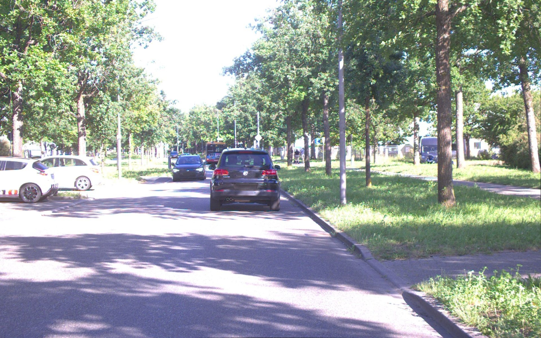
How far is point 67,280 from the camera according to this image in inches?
449

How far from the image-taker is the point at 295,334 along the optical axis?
8.09 metres

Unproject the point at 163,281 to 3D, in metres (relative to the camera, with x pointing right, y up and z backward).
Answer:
(-1.23, -1.35, -11.30)

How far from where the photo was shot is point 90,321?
28.3ft

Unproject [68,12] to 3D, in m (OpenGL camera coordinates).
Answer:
(-7.04, 5.36, -33.97)

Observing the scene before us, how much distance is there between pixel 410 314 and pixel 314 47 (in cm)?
3720

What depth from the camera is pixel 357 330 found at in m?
8.31

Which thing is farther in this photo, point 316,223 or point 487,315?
point 316,223

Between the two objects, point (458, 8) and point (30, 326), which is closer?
point (30, 326)

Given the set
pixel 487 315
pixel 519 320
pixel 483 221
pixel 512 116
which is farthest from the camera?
pixel 512 116

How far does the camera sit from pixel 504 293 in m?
8.94

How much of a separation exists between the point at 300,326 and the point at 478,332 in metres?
1.60

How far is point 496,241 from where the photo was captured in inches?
546

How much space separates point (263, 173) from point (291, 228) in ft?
18.1

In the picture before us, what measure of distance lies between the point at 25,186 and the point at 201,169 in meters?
22.6

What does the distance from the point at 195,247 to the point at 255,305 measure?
18.2ft

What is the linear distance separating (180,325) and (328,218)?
1294cm

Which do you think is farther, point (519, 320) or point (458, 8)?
point (458, 8)

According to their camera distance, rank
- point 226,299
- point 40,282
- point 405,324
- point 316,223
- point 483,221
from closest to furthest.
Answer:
point 405,324, point 226,299, point 40,282, point 483,221, point 316,223

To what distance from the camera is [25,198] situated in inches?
1230

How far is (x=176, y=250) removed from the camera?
1459 cm

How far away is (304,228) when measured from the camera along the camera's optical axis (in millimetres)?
18940

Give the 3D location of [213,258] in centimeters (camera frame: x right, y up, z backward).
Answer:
(-78, -130, -1367)
